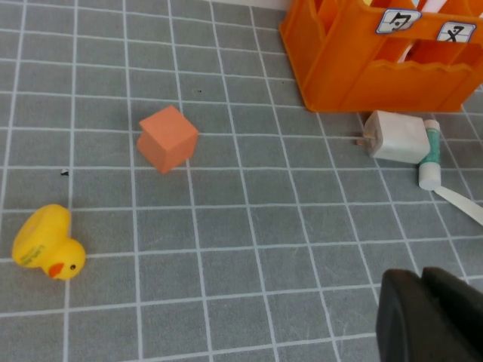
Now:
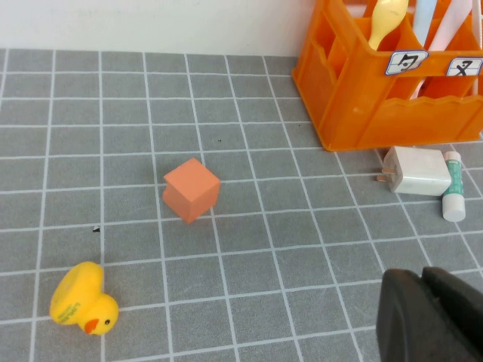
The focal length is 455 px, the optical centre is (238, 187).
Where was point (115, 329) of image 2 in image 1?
[80, 275]
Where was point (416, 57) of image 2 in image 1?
[408, 17]
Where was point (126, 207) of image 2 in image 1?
[97, 152]
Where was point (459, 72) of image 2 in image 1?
[449, 37]
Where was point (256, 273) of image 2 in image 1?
[229, 228]
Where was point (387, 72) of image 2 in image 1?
[378, 31]
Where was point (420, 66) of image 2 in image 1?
[412, 27]
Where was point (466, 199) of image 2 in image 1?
[442, 169]
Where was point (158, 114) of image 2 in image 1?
[135, 57]
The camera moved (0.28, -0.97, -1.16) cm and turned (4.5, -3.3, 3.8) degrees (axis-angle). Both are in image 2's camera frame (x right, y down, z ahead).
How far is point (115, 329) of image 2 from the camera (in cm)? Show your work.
In image 1: (80, 275)
Lens distortion: small
Without the rotation = (80, 275) rotated by (-4.5, 3.3, -3.8) degrees = (113, 320)
Parallax in y = 320 - 329 = -9 px, too small to triangulate
Depth ≈ 34.5 cm
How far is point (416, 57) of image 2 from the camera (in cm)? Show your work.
In image 1: (408, 17)
Lens distortion: small
Without the rotation = (408, 17) rotated by (-4.5, 3.3, -3.8) degrees = (423, 42)
Parallax in y = 42 - 57 = -15 px
Pixels from centre = 42 - 187 = -145 px
Depth = (focal length · move down - pixels from centre · move ahead) / parallax = (455 · (-0.97) - (-145) · (-1.16)) / (-15) = (-441.35 - 168.2) / (-15) = -609.55 / (-15) = 40.6 cm
